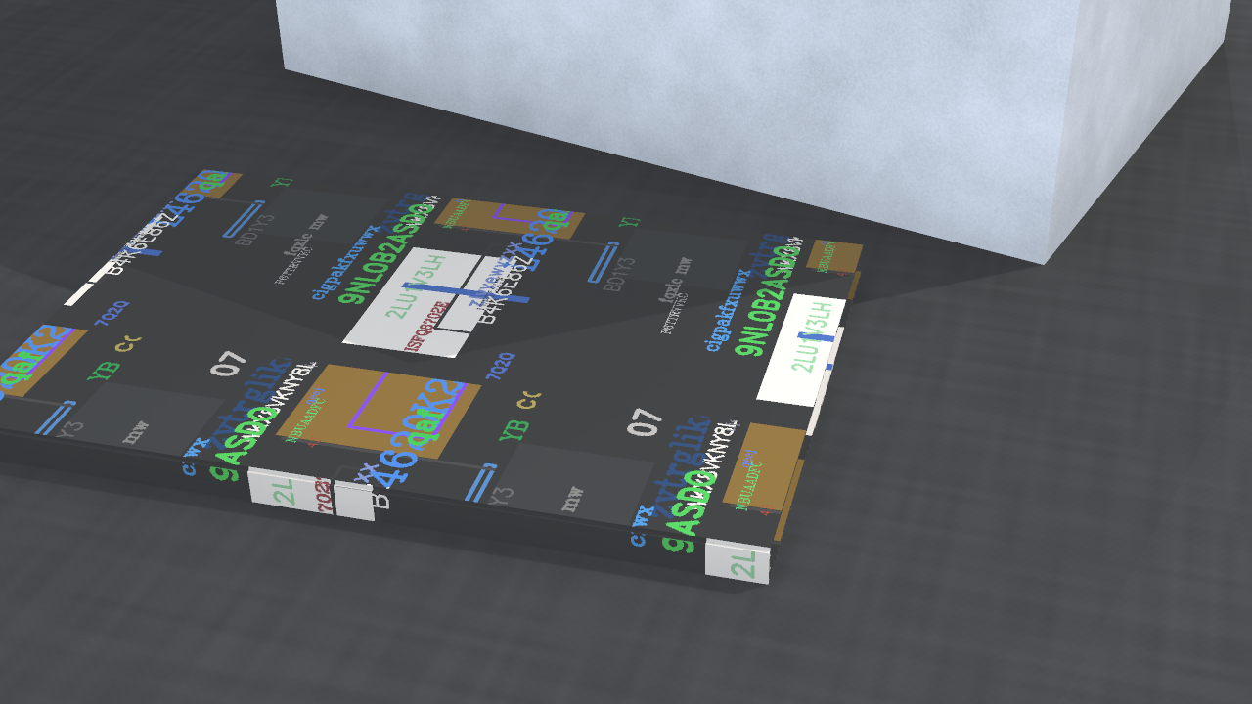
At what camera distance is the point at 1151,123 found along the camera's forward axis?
1.961 feet

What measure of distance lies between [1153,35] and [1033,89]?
3.57 inches

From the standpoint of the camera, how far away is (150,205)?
56.4cm

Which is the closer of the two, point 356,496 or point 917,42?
point 356,496

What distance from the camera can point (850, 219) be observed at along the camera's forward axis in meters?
0.55

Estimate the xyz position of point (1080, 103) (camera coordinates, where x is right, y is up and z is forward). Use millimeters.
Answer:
(134, 73, 508)

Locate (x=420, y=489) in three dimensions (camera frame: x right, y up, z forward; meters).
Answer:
(-0.050, -0.033, 0.416)

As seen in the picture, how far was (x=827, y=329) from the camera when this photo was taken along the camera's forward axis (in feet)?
1.56

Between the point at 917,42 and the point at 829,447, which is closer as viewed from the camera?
the point at 829,447

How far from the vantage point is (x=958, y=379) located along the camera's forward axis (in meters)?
0.47

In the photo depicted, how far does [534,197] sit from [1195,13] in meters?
0.24

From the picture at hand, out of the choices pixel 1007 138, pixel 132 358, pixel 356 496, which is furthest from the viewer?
pixel 1007 138

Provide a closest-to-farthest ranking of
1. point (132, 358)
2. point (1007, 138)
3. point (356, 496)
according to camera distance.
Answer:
1. point (356, 496)
2. point (132, 358)
3. point (1007, 138)

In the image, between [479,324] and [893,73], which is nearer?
[479,324]

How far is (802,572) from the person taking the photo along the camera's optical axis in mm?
404

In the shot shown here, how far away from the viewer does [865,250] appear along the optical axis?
53.2 cm

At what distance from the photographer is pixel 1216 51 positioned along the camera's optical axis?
0.66 metres

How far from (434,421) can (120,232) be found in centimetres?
16.6

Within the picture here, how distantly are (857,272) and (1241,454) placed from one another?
0.419ft

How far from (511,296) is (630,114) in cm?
11.4

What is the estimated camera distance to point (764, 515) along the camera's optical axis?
0.41 m

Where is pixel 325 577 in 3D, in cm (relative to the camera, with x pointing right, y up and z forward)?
(-7.0, -5.3, 40.5)

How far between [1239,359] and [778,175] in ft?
0.52
